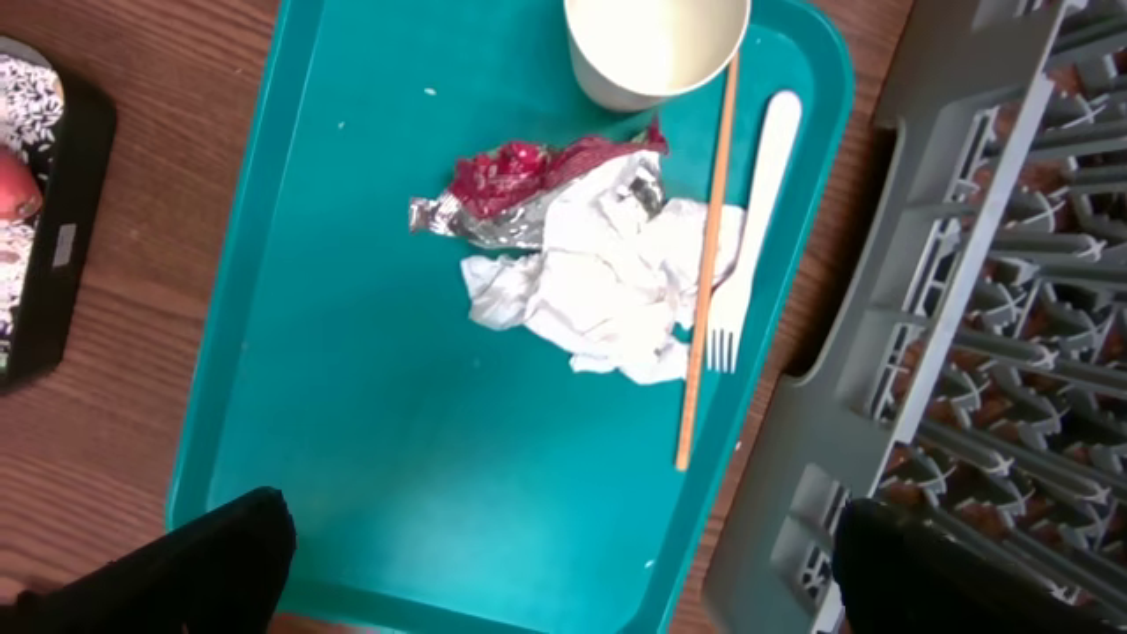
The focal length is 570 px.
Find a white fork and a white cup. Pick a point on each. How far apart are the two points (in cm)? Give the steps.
White fork: pixel (784, 108), depth ≈ 31.4 cm
White cup: pixel (655, 46), depth ≈ 24.0 cm
Difference in the image plane ≈ 8.3 cm
Depth difference = 31.4 - 24.0 = 7.4 cm
Total distance = √(difference in the image plane² + depth difference²) = √(8.3² + 7.4²) = 11.1 cm
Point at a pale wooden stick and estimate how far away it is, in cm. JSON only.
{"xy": [694, 386], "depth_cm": 33.3}
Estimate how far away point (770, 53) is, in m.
0.314
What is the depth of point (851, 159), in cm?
32.9
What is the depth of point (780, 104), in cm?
31.3
